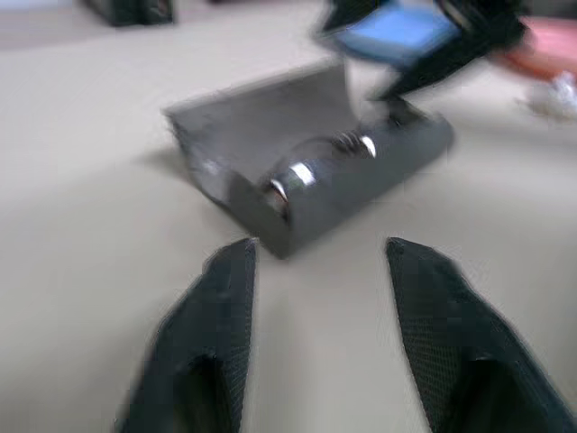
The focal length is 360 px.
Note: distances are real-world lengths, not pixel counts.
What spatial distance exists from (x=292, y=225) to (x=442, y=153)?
0.141m

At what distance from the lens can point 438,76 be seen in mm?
184

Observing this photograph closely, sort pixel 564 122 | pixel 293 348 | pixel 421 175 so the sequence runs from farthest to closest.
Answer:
pixel 564 122 → pixel 421 175 → pixel 293 348

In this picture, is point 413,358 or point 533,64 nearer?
point 413,358

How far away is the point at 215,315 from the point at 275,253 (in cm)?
11.2

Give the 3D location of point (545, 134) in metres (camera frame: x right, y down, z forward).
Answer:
(0.215, -0.070, 0.292)

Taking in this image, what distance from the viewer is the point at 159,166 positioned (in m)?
0.227

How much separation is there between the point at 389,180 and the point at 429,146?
1.60 inches

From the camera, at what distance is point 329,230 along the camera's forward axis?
0.189 metres

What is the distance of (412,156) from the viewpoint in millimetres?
215

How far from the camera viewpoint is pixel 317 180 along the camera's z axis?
0.543 ft

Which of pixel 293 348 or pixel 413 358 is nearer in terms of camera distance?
pixel 413 358

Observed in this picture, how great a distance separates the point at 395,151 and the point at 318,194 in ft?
0.211

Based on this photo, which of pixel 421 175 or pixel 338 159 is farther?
pixel 421 175

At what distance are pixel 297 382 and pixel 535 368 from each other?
73 mm

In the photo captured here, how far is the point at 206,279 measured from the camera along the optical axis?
7.6 centimetres

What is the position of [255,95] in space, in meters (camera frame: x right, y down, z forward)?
(-0.022, -0.081, 0.232)

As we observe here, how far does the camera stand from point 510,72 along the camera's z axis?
396 mm

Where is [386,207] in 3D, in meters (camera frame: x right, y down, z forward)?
(0.058, -0.006, 0.211)

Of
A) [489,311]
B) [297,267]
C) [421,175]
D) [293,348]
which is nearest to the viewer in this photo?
[489,311]

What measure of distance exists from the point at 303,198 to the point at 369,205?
0.064 m

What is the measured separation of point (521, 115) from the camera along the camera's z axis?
31.8cm

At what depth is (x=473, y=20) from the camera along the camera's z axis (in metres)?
0.182
